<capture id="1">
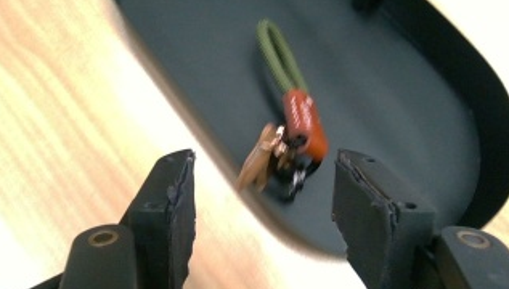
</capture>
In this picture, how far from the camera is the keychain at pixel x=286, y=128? 19.7 centimetres
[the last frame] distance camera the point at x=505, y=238 20.8 centimetres
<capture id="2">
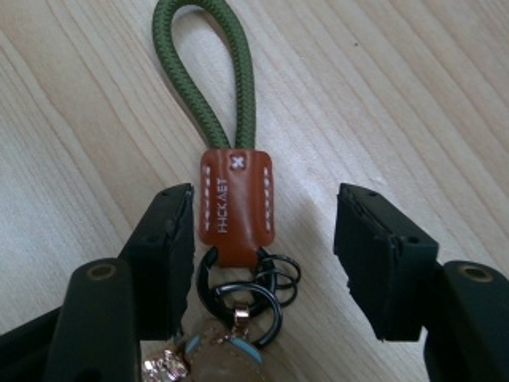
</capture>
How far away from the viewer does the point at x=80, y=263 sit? 12.2 centimetres
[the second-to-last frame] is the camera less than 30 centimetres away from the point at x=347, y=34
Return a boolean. True
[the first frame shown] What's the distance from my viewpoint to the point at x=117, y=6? 23.8 centimetres
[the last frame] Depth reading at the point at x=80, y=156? 12.6 centimetres
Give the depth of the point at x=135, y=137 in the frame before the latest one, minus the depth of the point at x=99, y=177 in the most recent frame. 8.9 centimetres
